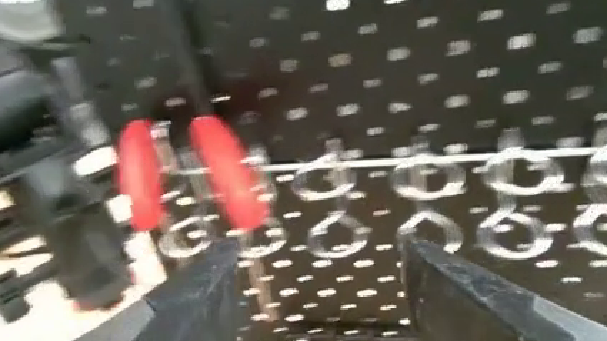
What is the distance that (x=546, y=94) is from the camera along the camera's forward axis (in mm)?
210

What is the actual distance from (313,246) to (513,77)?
14.2cm

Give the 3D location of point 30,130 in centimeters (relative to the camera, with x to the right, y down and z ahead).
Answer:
(-20.5, -3.0, 33.5)

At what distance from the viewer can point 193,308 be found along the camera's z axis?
69 millimetres

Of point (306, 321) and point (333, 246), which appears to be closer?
point (333, 246)

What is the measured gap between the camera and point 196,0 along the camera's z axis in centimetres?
20.9

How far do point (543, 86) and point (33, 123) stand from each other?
33.2cm

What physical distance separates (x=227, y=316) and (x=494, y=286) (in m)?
0.049

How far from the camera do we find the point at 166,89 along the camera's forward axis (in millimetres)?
233

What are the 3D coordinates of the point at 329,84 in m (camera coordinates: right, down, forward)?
(0.012, -0.041, 0.222)

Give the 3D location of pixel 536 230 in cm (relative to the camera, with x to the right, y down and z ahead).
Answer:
(12.2, 3.2, 24.9)

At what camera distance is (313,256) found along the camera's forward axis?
28.5 cm

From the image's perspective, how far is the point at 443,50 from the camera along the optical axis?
206mm

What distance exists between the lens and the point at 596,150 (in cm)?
21.9

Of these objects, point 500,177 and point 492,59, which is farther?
point 500,177

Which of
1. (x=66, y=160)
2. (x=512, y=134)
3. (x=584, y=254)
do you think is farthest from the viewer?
(x=66, y=160)

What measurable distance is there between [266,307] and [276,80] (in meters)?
0.167

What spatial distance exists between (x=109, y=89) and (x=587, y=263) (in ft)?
0.896

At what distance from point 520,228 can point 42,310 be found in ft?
1.699

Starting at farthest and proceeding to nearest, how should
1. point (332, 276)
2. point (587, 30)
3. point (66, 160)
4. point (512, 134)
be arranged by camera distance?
point (66, 160)
point (332, 276)
point (512, 134)
point (587, 30)

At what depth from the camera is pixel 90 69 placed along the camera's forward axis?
232 millimetres

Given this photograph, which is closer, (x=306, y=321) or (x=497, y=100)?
(x=497, y=100)

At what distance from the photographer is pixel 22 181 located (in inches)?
13.04
